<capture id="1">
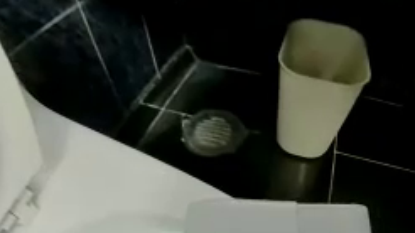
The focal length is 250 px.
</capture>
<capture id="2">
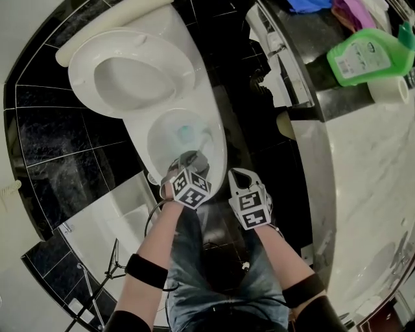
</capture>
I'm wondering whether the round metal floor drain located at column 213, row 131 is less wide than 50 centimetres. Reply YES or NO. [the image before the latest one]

YES

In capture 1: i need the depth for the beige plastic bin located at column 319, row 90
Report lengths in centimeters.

Somewhere near 51.3 centimetres.

